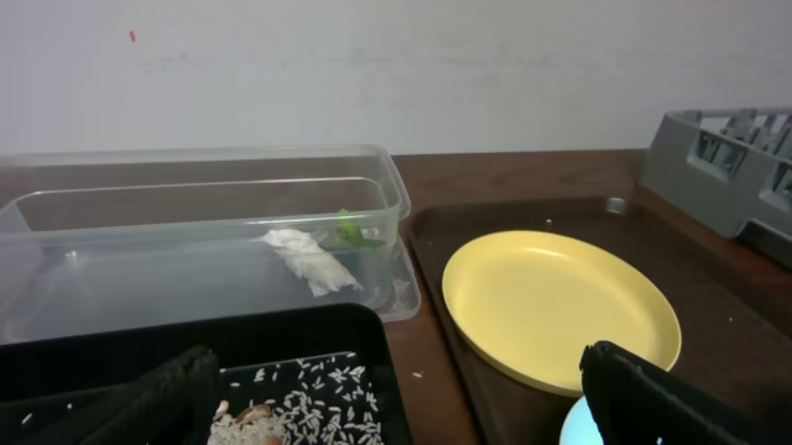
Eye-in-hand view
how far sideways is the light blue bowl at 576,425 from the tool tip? right by 3.7 inches
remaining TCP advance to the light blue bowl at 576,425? about 2.8 inches
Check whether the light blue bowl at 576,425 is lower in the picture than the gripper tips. yes
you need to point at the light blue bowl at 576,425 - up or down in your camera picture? down
